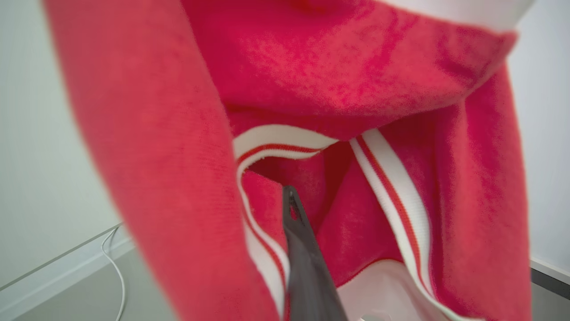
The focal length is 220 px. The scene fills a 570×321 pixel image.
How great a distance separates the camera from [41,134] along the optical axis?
30.4 cm
